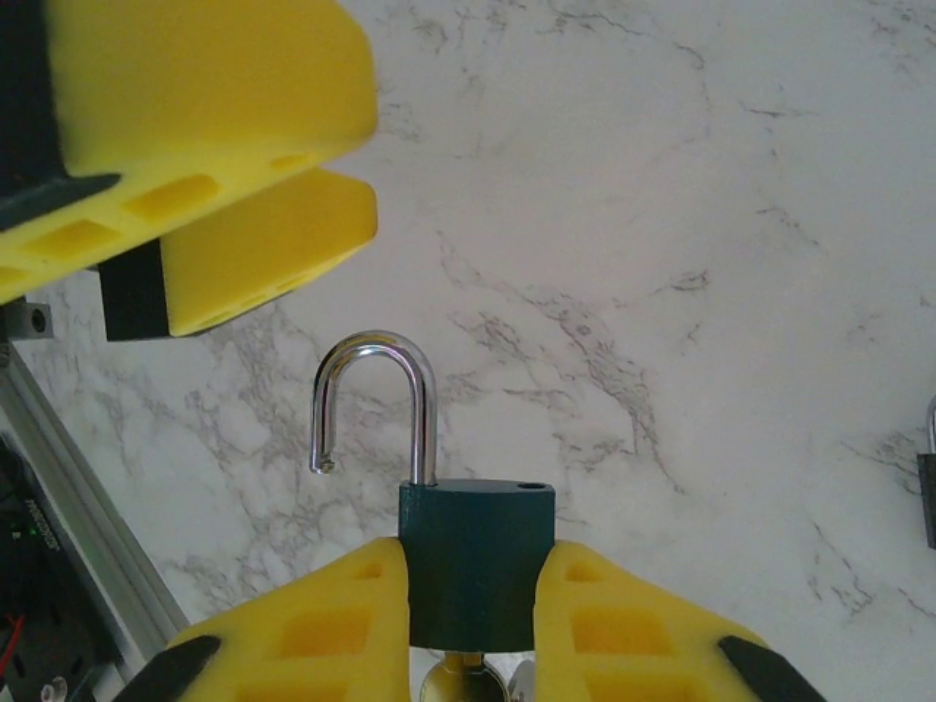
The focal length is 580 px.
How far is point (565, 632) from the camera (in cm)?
6.6
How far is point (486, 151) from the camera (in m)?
0.27
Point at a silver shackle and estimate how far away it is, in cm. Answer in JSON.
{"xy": [373, 402], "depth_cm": 27.0}
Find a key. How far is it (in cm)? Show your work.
Pixel: (468, 682)
Edges: (426, 677), (499, 677)
Apparent span = 499 − 426 = 73 px
Actual span ≈ 1.2 cm
Distance = focal length × actual span ÷ apparent span = 580 × 1.2 ÷ 73 = 9.5 cm
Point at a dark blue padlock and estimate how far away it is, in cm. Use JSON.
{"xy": [477, 527], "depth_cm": 8.6}
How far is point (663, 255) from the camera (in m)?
0.23
